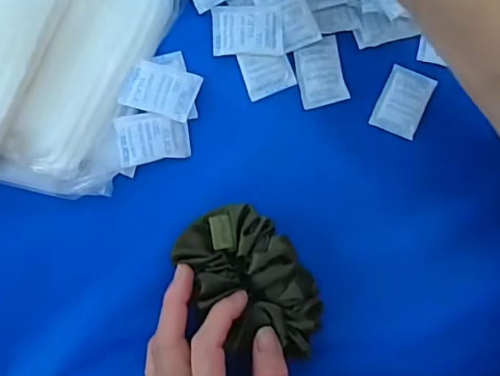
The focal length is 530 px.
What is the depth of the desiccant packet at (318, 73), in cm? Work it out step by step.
Endpoints: (312, 44), (327, 106)
Actual size: about 4.3 cm
Size in pixels = sqrt((327 - 312)^2 + (106 - 44)^2) = 64 px
Depth = focal length * actual size / size in pixels = 530 * 4.3 / 64 = 35.6 cm
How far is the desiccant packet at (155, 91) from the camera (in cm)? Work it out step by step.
Endpoints: (126, 80), (196, 100)
Actual size: about 4.8 cm
Size in pixels = sqrt((196 - 126)^2 + (100 - 80)^2) = 73 px
Depth = focal length * actual size / size in pixels = 530 * 4.8 / 73 = 34.8 cm
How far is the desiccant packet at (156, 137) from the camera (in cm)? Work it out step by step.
Endpoints: (117, 144), (189, 131)
Actual size: about 4.8 cm
Size in pixels = sqrt((189 - 117)^2 + (144 - 131)^2) = 73 px
Depth = focal length * actual size / size in pixels = 530 * 4.8 / 73 = 34.8 cm
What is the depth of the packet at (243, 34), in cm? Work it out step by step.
Endpoints: (212, 31), (283, 31)
Actual size: about 4.7 cm
Size in pixels = 283 - 212 = 71 px
Depth = focal length * actual size / size in pixels = 530 * 4.7 / 71 = 35.1 cm
